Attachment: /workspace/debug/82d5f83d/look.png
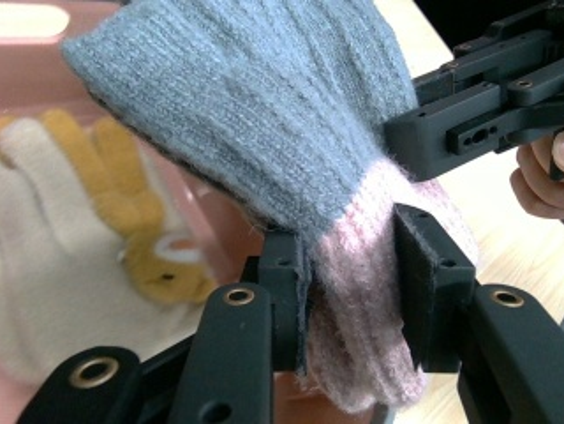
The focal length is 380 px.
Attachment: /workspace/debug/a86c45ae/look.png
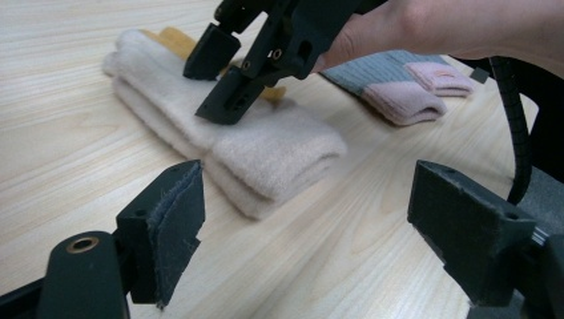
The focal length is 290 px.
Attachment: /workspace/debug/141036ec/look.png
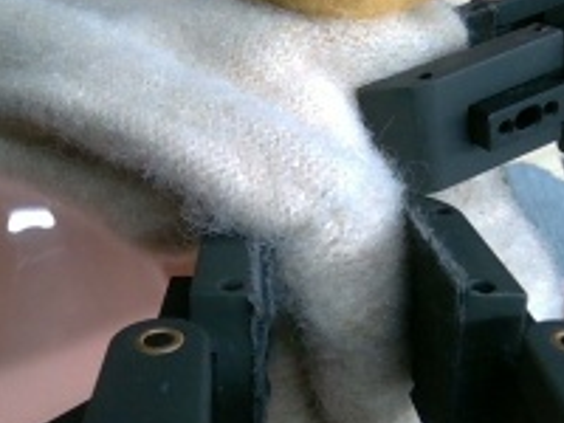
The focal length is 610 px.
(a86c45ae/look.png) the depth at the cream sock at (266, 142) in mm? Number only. 179
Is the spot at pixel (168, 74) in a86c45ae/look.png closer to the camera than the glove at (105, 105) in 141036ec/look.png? no
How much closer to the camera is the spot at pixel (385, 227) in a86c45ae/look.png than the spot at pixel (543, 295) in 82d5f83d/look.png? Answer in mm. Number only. 236
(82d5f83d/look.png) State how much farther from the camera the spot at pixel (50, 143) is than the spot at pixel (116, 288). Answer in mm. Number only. 36
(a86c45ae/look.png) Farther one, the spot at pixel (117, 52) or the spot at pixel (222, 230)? spot at pixel (117, 52)
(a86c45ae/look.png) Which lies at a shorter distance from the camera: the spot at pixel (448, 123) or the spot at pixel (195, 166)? spot at pixel (195, 166)
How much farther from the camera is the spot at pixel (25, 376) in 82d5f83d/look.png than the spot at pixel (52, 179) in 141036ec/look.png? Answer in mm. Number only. 90
